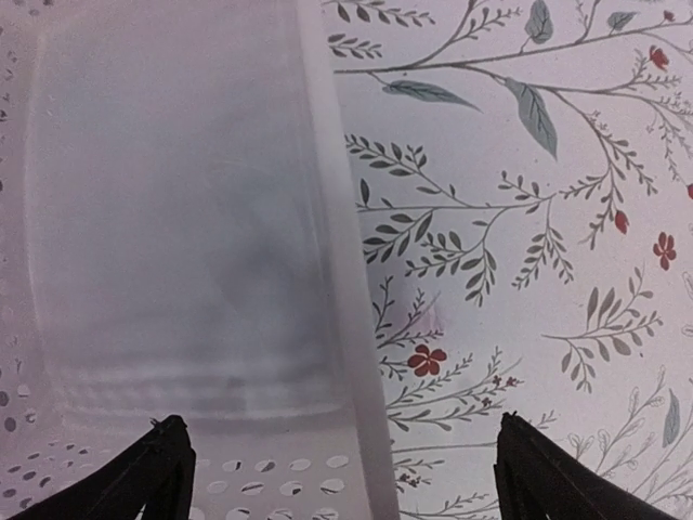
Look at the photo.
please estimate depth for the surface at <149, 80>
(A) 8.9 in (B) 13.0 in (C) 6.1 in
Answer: (C) 6.1 in
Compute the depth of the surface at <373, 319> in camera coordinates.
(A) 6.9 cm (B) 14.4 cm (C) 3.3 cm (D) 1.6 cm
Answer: (B) 14.4 cm
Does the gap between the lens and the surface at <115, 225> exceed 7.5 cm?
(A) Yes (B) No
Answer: (A) Yes
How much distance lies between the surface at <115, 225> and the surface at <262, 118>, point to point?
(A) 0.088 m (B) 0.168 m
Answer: (A) 0.088 m
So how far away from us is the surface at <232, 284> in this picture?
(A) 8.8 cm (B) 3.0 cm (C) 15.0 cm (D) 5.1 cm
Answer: (C) 15.0 cm
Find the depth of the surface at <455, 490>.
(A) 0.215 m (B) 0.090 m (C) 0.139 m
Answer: (C) 0.139 m
